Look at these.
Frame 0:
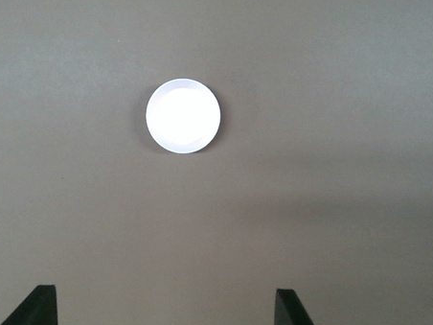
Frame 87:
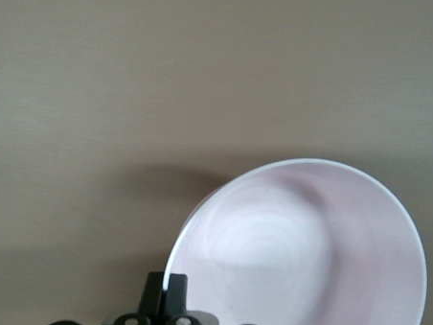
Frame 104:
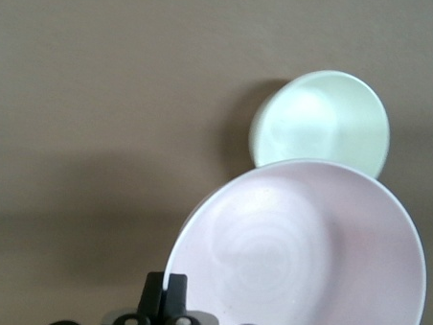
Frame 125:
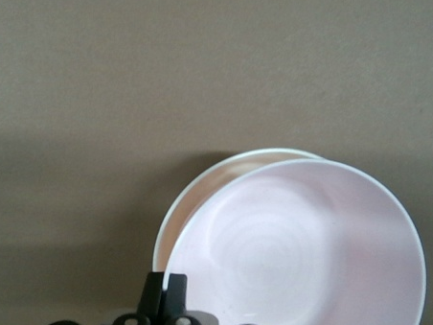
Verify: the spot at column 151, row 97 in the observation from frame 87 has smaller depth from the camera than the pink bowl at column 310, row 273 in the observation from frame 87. No
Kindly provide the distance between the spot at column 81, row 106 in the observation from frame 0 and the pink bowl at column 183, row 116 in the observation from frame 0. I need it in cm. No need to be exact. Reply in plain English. From the spot at column 81, row 106 in the observation from frame 0 to the pink bowl at column 183, row 116 in the observation from frame 0 it is 18 centimeters.
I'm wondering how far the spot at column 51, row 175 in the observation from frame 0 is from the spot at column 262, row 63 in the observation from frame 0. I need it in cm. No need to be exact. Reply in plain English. distance from the spot at column 262, row 63 in the observation from frame 0 to the spot at column 51, row 175 in the observation from frame 0 is roughly 42 centimeters
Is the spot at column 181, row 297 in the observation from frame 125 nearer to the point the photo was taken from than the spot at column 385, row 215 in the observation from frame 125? Yes
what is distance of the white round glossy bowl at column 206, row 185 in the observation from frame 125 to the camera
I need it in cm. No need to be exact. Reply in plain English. The distance from the camera to the white round glossy bowl at column 206, row 185 in the observation from frame 125 is 20 centimeters.
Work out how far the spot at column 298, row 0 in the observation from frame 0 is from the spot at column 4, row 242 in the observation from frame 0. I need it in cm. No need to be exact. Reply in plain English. The straight-line distance between the spot at column 298, row 0 in the observation from frame 0 and the spot at column 4, row 242 in the observation from frame 0 is 67 centimeters.
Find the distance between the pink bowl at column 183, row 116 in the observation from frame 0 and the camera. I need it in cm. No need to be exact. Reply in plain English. The pink bowl at column 183, row 116 in the observation from frame 0 appears at a camera distance of 64 centimeters.
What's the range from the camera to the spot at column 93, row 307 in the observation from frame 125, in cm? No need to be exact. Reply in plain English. The picture puts the spot at column 93, row 307 in the observation from frame 125 at a depth of 21 centimeters.
